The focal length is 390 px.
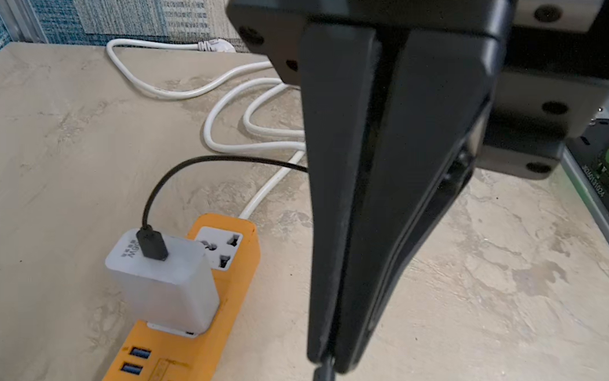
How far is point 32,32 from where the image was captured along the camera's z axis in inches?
25.51

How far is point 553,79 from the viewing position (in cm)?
9.5

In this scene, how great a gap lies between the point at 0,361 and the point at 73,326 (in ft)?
0.143

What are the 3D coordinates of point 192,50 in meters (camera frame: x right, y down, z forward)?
(-0.151, -0.176, 0.572)

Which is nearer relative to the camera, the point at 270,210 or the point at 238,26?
the point at 238,26

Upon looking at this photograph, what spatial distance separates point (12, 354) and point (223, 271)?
0.145 m

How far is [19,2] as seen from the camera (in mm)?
625

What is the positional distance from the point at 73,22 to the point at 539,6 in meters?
0.721

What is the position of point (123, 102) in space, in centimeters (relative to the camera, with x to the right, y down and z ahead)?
(-20.7, -9.2, 48.2)

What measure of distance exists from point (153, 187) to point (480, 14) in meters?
0.344

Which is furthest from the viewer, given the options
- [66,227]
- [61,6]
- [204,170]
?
[61,6]

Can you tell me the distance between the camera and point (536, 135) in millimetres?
118

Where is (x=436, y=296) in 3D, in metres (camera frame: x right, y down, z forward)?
(0.102, 0.077, 0.287)

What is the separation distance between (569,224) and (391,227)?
1.106ft

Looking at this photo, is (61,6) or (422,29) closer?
(422,29)

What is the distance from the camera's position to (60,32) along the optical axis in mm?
661

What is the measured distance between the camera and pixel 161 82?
1.685 feet

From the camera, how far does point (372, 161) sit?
0.093m

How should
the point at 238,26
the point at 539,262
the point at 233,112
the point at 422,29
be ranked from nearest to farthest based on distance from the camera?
the point at 422,29, the point at 238,26, the point at 539,262, the point at 233,112

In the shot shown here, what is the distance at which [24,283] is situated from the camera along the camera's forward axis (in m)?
0.304

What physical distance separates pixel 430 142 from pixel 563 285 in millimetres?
287

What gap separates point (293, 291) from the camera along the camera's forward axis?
29.3 centimetres

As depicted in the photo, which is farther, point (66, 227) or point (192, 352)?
point (66, 227)
